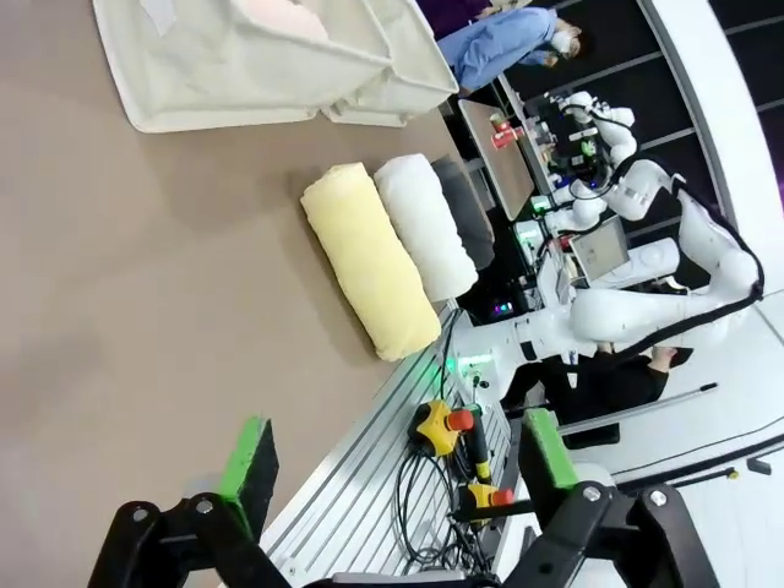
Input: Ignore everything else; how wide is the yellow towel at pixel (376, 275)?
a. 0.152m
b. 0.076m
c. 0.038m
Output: b
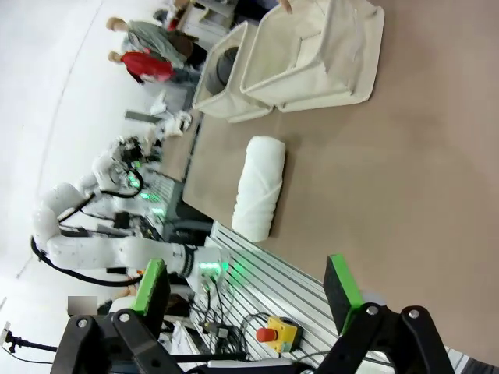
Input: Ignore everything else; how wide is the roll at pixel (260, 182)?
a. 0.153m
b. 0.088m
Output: b
